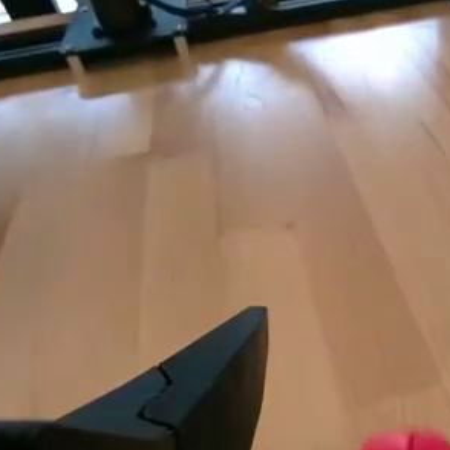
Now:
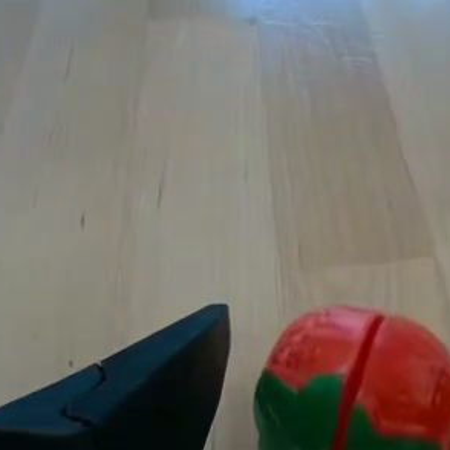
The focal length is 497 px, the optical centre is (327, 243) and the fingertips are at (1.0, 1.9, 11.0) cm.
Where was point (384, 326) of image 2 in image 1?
[418, 437]
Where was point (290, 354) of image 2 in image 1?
out of view
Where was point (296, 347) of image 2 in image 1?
out of view
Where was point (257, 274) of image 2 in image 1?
[329, 413]
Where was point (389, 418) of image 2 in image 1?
out of view
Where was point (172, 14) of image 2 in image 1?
[233, 228]
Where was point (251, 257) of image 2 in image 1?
[323, 401]
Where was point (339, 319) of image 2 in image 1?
[389, 437]
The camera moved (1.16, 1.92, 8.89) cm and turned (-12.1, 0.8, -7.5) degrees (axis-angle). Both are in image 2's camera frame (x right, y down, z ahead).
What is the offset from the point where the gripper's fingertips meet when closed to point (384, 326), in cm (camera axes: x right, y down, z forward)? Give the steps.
In image 1: (418, 437)
Lens distortion: small, but the parallax is too slight for a reliable depth
Depth ≈ 10.2 cm
Right of the camera = (x - centre x) * depth / focal length = (384 - 327) * 10.2 / 497 = 1.2 cm
Down from the camera = (y - centre y) * depth / focal length = (326 - 243) * 10.2 / 497 = 1.7 cm
From the fingertips = (right, down, depth) - fingertips = (1.2, 1.7, 10.2) - (1.0, 1.9, 11.0) = (0.2, -0.2, -0.8) cm
Would the fingertips close on that exact spot? yes
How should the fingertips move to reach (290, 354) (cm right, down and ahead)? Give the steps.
In image 1: out of view, so can't triangulate
Depth ≈ 9.7 cm
Right of the camera = (x - centre x) * depth / focal length = (290 - 327) * 9.7 / 497 = -0.7 cm
Down from the camera = (y - centre y) * depth / focal length = (354 - 243) * 9.7 / 497 = 2.2 cm
From the fingertips = (right, down, depth) - fingertips = (-0.7, 2.2, 9.7) - (1.0, 1.9, 11.0) = (-1.7, 0.3, -1.3) cm
Would the fingertips close on that exact spot? yes
